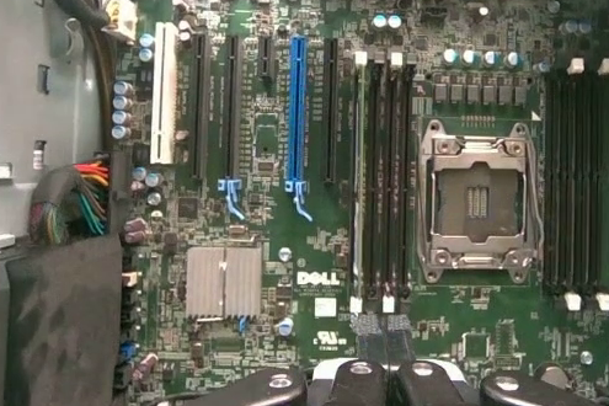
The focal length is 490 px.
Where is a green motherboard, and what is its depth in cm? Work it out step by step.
Pixel: (293, 180)
Endpoints: (136, 179), (544, 174)
Size in pixels = sqrt((544 - 136)^2 + (179 - 174)^2) = 408 px
Physical size ≈ 26.1 cm
Depth = focal length * physical size / size in pixels = 490 * 26.1 / 408 = 31.3 cm
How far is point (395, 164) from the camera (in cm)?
31.1
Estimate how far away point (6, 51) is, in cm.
21.9
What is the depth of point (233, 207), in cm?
29.5
